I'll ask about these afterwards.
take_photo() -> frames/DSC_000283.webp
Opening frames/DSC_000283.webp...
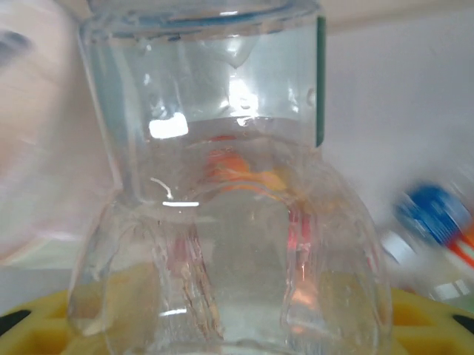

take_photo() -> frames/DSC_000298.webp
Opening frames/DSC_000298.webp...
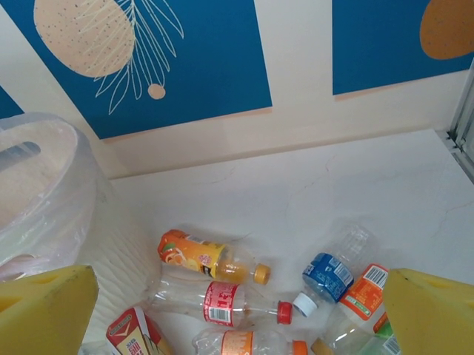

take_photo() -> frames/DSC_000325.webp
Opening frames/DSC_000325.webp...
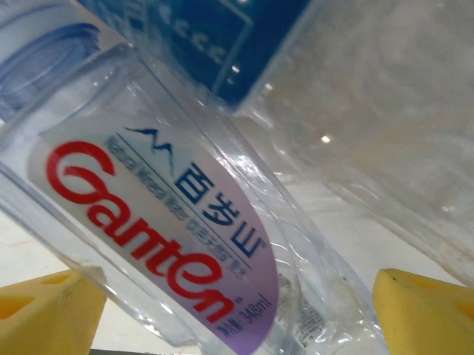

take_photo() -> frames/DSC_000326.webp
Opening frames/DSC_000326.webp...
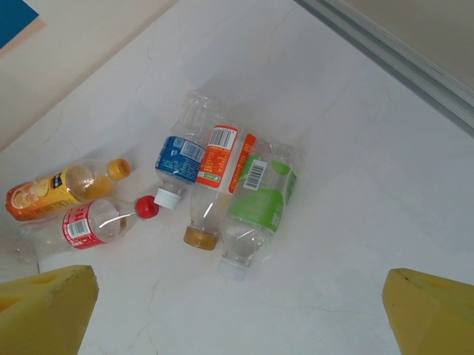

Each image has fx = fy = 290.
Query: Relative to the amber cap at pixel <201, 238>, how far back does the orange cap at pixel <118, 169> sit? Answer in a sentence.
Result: The orange cap at pixel <118, 169> is 3.1 inches farther back.
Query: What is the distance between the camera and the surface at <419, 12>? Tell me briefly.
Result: Maybe 14.2 inches.
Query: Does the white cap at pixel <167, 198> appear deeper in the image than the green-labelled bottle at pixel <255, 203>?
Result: Yes
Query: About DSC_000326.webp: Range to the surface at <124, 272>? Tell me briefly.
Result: Approximately 16.0 inches.
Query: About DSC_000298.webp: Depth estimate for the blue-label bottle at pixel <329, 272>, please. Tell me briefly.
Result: Roughly 16.3 inches from the viewpoint.
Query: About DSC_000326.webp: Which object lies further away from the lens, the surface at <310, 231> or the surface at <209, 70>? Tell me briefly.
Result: The surface at <209, 70>.
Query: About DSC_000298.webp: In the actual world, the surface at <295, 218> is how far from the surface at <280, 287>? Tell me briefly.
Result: Estimated: 5.4 inches.
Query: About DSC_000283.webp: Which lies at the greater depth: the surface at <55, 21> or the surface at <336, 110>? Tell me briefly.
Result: The surface at <336, 110>, by depth.
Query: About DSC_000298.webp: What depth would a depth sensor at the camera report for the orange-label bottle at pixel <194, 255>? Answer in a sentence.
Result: It's 19.5 inches away.
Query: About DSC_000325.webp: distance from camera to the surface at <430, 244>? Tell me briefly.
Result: Maybe 4.4 inches.
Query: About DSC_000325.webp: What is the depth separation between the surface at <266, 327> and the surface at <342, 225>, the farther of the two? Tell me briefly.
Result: by 1.7 inches
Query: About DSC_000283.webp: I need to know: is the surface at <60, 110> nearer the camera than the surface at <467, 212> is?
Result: No
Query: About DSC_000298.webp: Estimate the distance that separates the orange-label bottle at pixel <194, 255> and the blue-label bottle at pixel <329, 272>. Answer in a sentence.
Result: I'd say 8.7 inches.
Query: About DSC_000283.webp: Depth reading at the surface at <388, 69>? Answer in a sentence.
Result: I'd say 17.6 inches.
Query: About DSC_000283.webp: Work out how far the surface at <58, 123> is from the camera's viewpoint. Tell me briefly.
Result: 17.3 inches, roughly.
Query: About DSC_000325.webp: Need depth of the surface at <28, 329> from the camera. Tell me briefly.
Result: Estimated at 2.4 inches.
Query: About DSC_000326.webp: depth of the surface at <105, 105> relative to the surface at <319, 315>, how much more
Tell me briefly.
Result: Approximately 8.8 inches.
